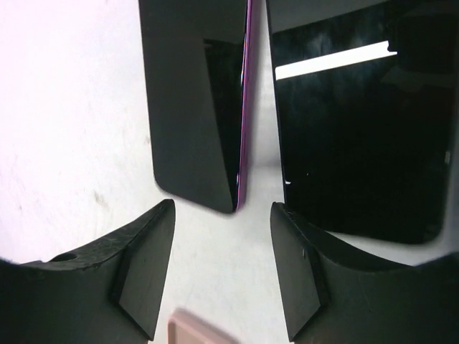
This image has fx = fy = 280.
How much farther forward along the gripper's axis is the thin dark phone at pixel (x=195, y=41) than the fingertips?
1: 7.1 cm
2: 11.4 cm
1

